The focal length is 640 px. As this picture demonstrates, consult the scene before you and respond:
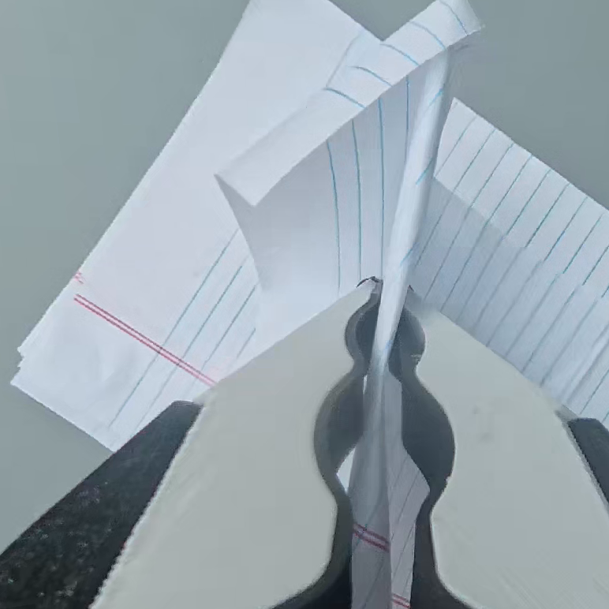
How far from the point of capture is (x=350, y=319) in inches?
4.69

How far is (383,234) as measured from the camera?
15.0 centimetres

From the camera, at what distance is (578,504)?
0.247 feet

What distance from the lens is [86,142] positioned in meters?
0.195

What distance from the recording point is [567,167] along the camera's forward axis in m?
0.175

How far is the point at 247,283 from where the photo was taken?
0.606 feet
